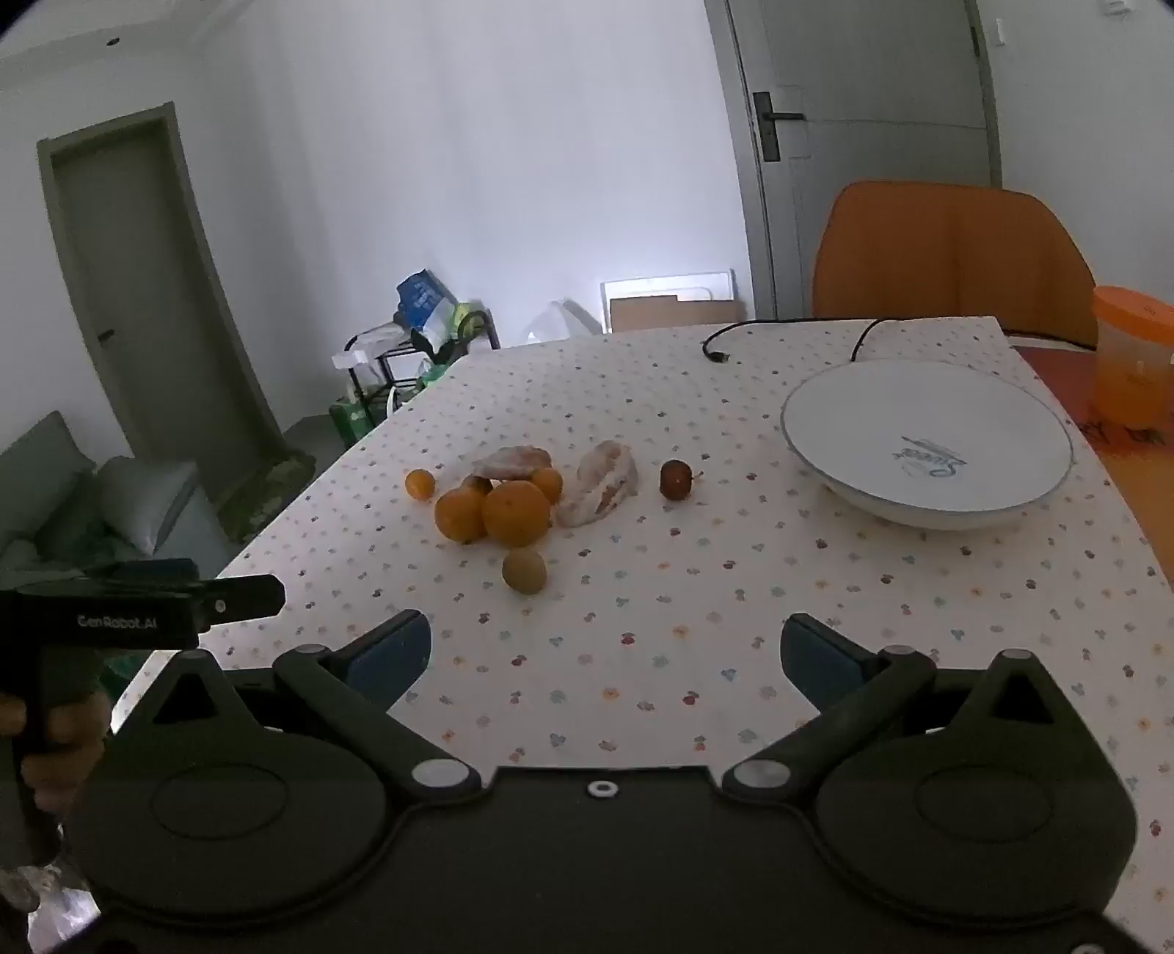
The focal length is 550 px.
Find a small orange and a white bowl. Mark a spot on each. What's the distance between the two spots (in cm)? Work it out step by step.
Small orange: at (515, 511), depth ≈ 33.5 cm
White bowl: at (931, 445), depth ≈ 34.0 cm
Gap in the image plane ≈ 29.1 cm
Depth gap = 34.0 − 33.5 = 0.5 cm
Distance = √(gap in the image plane² + depth gap²) = √(29.1² + 0.5²) = 29.1 cm
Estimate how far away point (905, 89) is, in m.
1.13
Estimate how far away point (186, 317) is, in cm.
194.6
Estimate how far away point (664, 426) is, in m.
0.44
